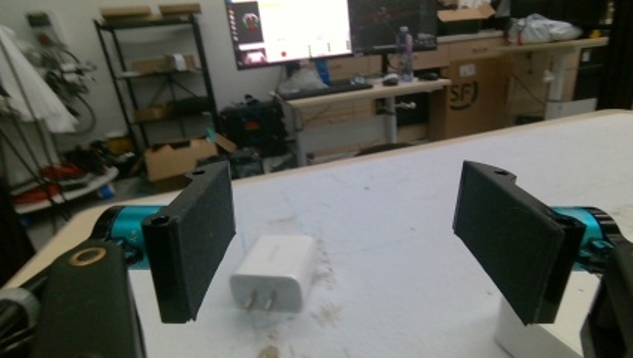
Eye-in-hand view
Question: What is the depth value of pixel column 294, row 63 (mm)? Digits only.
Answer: 1692

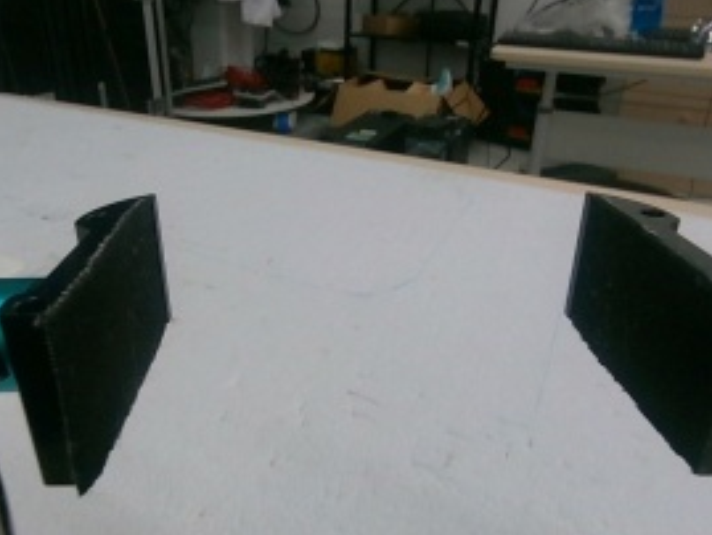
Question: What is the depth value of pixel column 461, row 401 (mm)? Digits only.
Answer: 219

